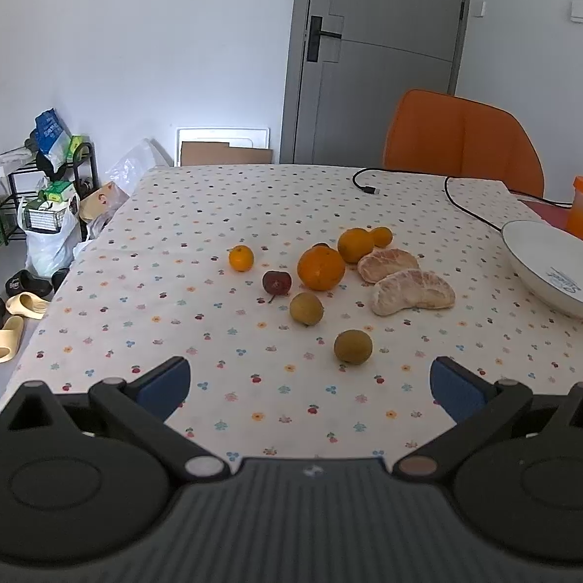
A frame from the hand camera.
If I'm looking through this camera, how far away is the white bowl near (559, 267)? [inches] about 17 inches
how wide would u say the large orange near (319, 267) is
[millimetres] about 41 millimetres
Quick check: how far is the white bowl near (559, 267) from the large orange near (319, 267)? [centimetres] about 35 centimetres
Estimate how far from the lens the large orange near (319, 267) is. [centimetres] about 33 centimetres
